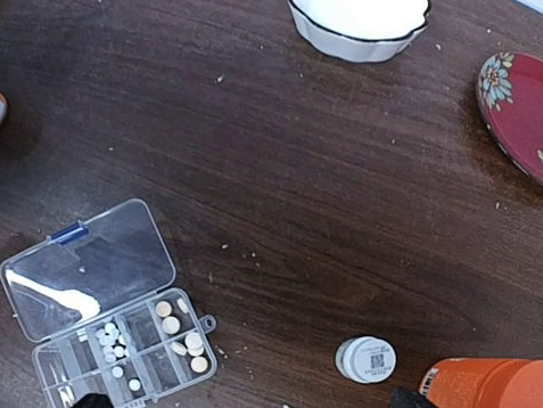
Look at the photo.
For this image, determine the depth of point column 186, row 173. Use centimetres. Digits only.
29.8
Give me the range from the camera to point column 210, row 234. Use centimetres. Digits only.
28.1
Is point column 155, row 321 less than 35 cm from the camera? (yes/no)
yes
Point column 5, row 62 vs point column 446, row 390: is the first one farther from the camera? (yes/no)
yes
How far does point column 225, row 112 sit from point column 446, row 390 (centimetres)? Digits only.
26.6
